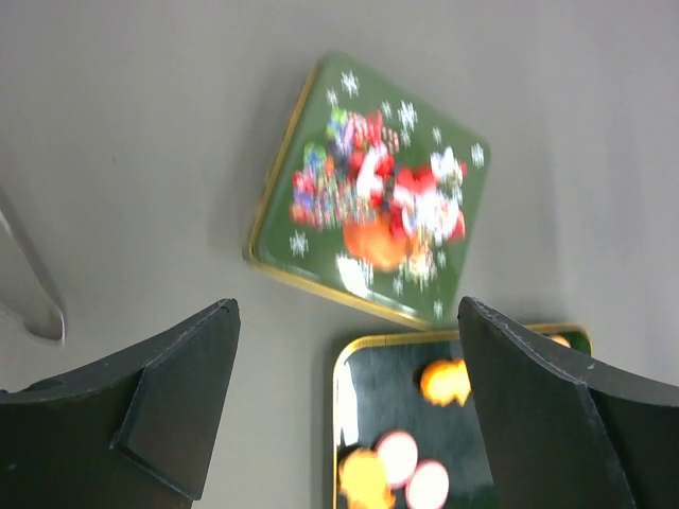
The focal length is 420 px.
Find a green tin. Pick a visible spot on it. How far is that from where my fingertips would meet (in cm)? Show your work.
Where the fingertips would meet: at (347, 308), depth ~ 14.9 cm
Green tin: at (366, 216), depth ~ 30.7 cm
Forward = object depth - fingertip depth = 30.7 - 14.9 = 15.8 cm
Right of the fingertips ~ 1.5 cm
Down from the fingertips ~ -4.7 cm
Total distance = sqrt(forward**2 + right**2 + down**2) = sqrt(15.8**2 + 1.5**2 + (-4.7)**2) = 16.6 cm
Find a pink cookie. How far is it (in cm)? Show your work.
Pixel: (397, 448)
Edge pixels: (384, 464), (417, 451)
Apparent size = sqrt((417 - 384)**2 + (464 - 451)**2) = 35 px
Real size ~ 3.3 cm
Distance from the camera = focal length * real size / apparent size = 420 * 3.3 / 35 = 39.6 cm
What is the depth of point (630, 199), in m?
0.538
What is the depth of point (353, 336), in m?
0.366
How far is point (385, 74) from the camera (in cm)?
39.0
